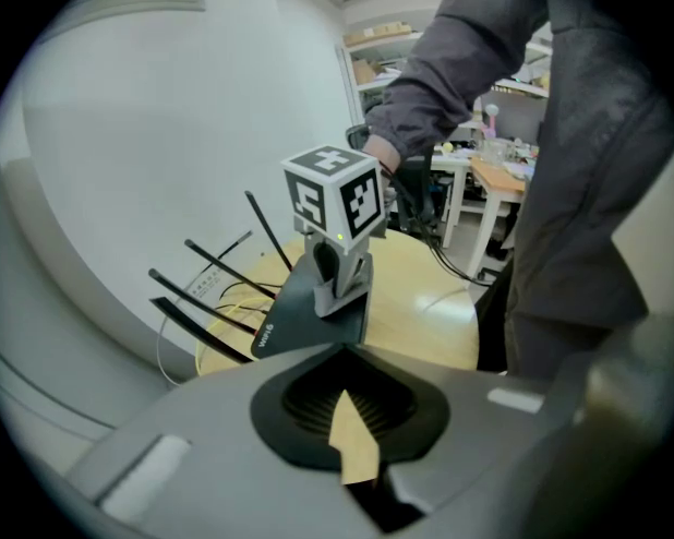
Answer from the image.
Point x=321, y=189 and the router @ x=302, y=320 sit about 20.1 cm from each other.
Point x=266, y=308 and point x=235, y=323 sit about 12.2 cm from each other.
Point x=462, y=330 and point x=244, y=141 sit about 71.3 cm from each other.
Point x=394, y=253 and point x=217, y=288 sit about 49.2 cm from each other.
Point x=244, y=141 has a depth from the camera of 39.3 cm.
